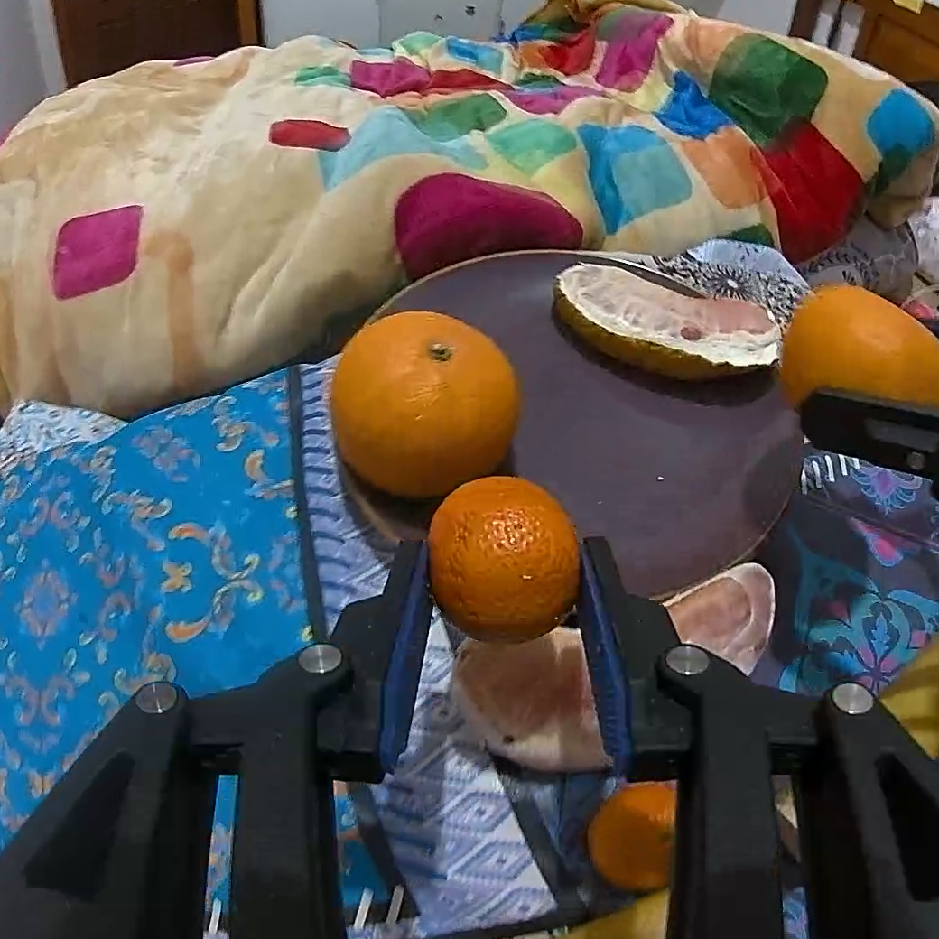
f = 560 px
Prompt: If the pomelo segment slides left in the image, does the sideways gap between it and the small orange at pixel column 502, row 539 get smaller?
A. no
B. yes
Response: B

Prompt: Stitching this image onto the left end of a panorama, would the dark round plate at pixel column 683, row 473 sit nearer the stitch line than the far edge?
A. no
B. yes
Response: B

Prompt: If the pomelo segment were slid sideways to the nearer side edge of the photo, which edge would it reach, right or left?
A. right
B. left
Response: A

Prompt: Should the photographer's focus distance for the pomelo segment be set farther or nearer compared with that for the small orange at pixel column 502, row 539?
A. farther
B. nearer
Response: A

Prompt: Reading the image from its top edge downward, does the pomelo segment come after the small orange at pixel column 502, row 539?
A. no
B. yes
Response: A

Prompt: Scanning the photo from top to bottom, which of the small orange at pixel column 502, row 539 or the pomelo segment would you reach last?
A. the small orange
B. the pomelo segment
Response: A

